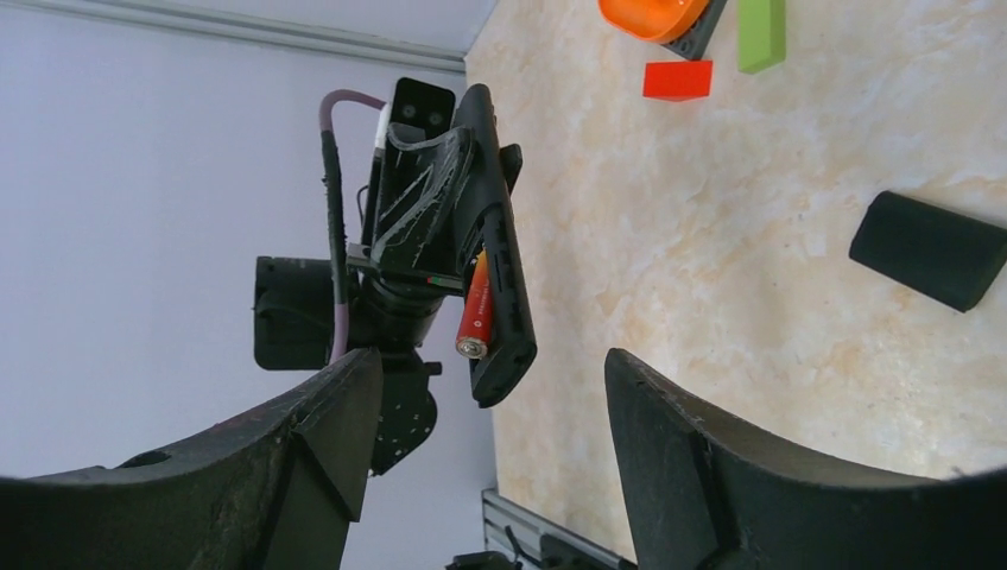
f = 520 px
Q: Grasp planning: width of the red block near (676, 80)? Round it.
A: ~3 cm
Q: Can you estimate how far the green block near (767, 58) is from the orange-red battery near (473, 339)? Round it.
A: ~29 cm
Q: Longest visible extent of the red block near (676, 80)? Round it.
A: ~5 cm
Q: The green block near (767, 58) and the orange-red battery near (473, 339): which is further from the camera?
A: the green block
